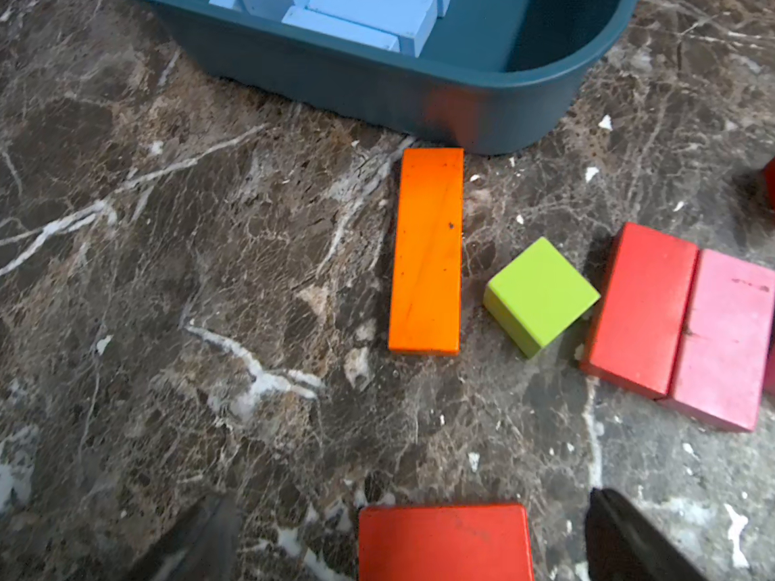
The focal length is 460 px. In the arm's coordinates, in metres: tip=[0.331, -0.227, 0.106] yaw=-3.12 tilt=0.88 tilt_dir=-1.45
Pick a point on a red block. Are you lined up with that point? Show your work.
Red block: pixel (447, 556)
Going straight down, the gripper lands at: (431, 486)
Gap right in the picture ≈ 0.006 m
Gap up in the picture ≈ -0.020 m
Picture right, in the arm's axes = (cos(yaw), sin(yaw)) = (cos(-3.12), sin(-3.12)) = (-1.000, -0.022)
Picture up, in the arm's axes = (-sin(yaw), cos(yaw)) = (0.022, -1.000)
Move = gap right × picture right + gap up × picture up = 0.006 × (-1.000, -0.022) + (-0.020) × (0.022, -1.000) = (-0.006, 0.020) m
Goal = tip + move = (0.331, -0.227) + (-0.006, 0.020) = (0.325, -0.207) m
Length of the move = √((-0.006)² + 0.020²) = 0.021 m
Lined up (within 0.02 m)? 0.021 ≥ 0.02, so no
